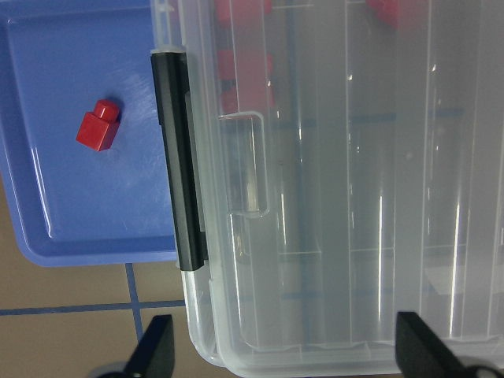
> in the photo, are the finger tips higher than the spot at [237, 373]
Yes.
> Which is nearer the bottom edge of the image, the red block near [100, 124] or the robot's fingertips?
The robot's fingertips are closer to the bottom edge than the red block near [100, 124].
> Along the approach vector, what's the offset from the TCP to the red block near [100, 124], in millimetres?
It's 276 mm.
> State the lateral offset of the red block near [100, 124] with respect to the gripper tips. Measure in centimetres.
It comes to 19.3 cm to the left.
